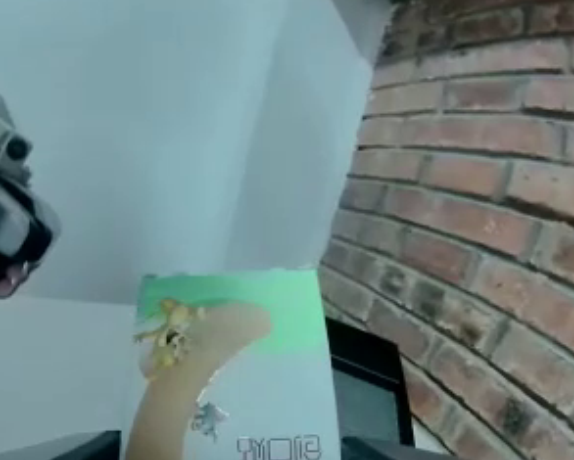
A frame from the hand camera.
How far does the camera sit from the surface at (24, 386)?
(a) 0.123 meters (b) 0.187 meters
b
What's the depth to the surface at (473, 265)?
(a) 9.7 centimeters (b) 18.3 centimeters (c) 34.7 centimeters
c
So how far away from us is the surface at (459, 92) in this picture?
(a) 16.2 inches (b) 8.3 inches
a
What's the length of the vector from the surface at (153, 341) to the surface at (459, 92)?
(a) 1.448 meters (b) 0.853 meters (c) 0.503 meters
c
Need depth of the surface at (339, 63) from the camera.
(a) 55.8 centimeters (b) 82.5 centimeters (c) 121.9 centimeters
a
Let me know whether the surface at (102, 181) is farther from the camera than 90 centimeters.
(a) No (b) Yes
a
